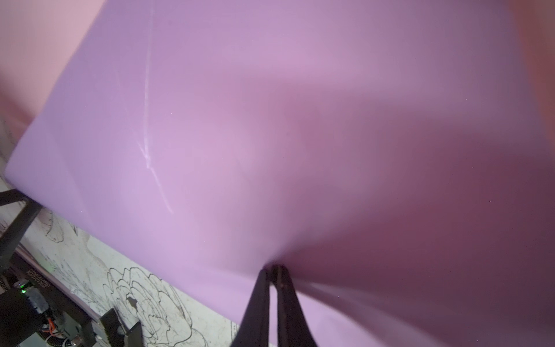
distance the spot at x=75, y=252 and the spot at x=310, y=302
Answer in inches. roughly 9.6 in
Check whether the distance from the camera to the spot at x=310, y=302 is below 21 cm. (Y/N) Y
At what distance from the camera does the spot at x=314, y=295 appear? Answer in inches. roughly 3.6 in
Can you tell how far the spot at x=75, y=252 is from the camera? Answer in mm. roughly 199 mm
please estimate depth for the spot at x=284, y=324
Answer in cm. roughly 6.3 cm
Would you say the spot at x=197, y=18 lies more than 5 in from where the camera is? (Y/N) N
